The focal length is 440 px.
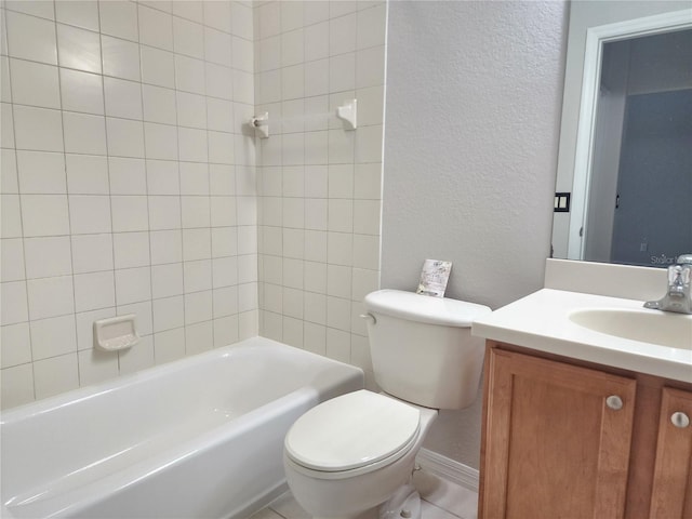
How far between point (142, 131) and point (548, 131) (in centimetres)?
156

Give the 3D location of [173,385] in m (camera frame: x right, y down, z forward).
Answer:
(-0.76, 0.55, 1.94)

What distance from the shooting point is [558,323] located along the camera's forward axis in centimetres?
103

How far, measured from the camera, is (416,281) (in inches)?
71.1

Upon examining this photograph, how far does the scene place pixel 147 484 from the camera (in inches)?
48.5

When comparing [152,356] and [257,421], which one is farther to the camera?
[152,356]

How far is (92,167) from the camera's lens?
5.62ft

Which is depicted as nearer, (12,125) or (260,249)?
(12,125)

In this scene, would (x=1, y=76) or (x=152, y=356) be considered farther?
(x=152, y=356)

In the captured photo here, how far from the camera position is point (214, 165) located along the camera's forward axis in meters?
2.12

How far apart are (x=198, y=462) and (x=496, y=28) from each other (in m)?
1.70

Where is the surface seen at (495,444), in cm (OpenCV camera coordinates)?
(35, 44, 105)

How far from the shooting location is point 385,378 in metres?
1.62

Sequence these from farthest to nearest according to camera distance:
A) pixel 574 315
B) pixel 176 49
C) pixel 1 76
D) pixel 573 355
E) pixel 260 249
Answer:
pixel 260 249 > pixel 176 49 > pixel 1 76 > pixel 574 315 > pixel 573 355

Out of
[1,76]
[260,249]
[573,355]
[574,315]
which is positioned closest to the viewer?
[573,355]

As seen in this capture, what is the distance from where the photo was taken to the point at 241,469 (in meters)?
1.49

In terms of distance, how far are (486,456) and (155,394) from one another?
1.41 metres

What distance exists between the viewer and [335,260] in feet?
6.68

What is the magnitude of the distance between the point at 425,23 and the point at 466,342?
1.18 meters

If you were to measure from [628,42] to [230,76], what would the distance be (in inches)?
64.5

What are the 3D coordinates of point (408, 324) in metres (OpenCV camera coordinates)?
(0.21, 0.22, 1.50)

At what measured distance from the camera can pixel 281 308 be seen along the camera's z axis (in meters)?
2.30

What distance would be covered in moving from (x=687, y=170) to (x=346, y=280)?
1.27m
